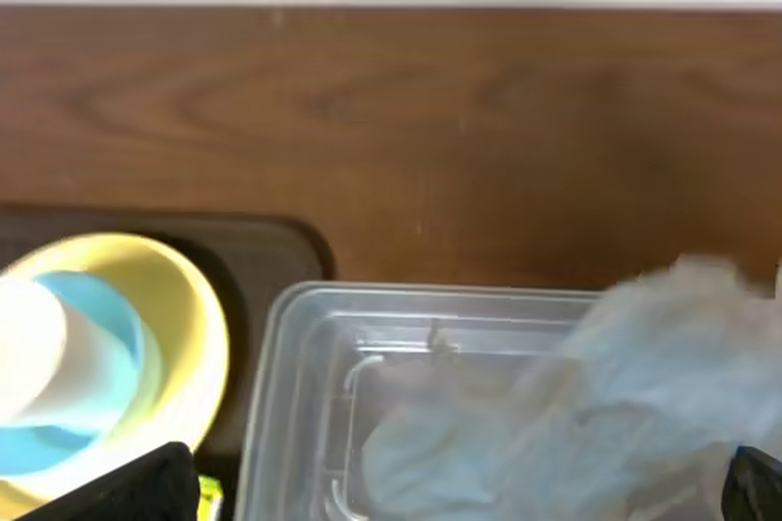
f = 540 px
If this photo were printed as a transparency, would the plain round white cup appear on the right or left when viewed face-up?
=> left
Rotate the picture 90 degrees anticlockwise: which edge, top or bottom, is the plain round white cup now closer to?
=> bottom
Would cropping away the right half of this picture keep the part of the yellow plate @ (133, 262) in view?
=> yes
